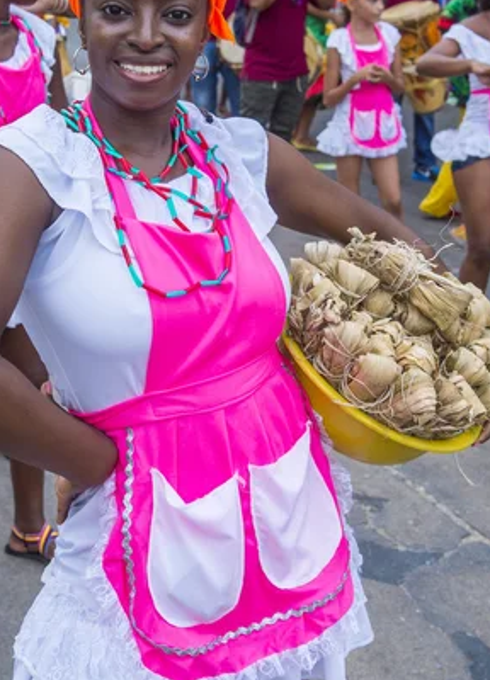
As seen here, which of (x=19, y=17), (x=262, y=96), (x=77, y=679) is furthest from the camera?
(x=262, y=96)

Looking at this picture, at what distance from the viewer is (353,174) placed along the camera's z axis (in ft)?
23.7

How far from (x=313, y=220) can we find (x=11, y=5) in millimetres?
1899

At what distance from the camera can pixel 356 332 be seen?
6.22ft

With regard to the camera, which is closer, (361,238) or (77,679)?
(77,679)

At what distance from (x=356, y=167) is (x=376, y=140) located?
0.25 meters

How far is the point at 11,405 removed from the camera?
5.21 feet

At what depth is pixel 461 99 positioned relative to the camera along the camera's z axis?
5.88 m

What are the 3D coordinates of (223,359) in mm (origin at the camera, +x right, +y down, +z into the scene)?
(-36, 33, 1802)

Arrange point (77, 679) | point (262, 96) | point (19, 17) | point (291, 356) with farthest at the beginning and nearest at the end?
point (262, 96) > point (19, 17) > point (291, 356) > point (77, 679)

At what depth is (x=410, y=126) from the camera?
12381 millimetres

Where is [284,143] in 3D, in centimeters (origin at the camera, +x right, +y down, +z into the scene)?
(8, -40, 218)

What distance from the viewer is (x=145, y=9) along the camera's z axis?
1761 mm

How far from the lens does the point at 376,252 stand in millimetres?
2073

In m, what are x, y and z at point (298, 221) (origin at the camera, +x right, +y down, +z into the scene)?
(0.11, -0.24, 2.21)

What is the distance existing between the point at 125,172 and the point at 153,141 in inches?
4.9

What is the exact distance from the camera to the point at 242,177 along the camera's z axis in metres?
1.98

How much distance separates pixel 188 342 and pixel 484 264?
163 inches

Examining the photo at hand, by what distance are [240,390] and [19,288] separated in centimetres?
42

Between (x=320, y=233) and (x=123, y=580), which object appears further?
(x=320, y=233)

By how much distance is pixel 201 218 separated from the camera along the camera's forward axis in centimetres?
185

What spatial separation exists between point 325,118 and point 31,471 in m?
9.81

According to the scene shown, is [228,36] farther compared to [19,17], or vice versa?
[19,17]
